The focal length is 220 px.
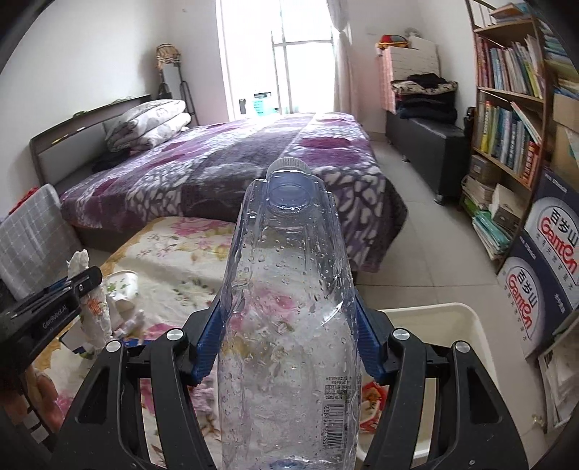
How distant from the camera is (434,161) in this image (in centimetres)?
96.2

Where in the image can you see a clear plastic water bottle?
[289, 307]

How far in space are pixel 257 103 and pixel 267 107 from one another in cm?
12.8

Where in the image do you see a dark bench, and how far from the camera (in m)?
(426, 144), 1.038 m

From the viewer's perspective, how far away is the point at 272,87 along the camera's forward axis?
7.134 ft

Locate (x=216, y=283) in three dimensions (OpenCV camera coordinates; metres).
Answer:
(-0.130, 0.085, 0.374)

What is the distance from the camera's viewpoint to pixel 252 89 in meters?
2.250

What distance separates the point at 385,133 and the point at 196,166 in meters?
2.170

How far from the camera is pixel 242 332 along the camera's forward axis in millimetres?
88

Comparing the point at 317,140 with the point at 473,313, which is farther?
the point at 317,140

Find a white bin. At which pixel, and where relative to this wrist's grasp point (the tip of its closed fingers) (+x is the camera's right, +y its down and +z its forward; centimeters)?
(446, 325), offset (26.2, 11.4, 15.7)

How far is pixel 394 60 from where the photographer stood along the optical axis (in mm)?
1246

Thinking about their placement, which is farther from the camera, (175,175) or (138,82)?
(138,82)

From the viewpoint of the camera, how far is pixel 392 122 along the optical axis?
172.4 cm

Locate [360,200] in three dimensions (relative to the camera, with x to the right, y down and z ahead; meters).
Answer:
(0.157, -0.079, 0.470)

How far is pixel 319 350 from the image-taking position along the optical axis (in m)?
0.083

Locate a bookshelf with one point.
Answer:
[513, 108]

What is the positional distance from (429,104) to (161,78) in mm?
2688

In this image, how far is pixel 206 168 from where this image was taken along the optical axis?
629mm

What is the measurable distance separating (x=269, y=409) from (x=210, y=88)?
2.936 m

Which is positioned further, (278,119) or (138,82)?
(138,82)
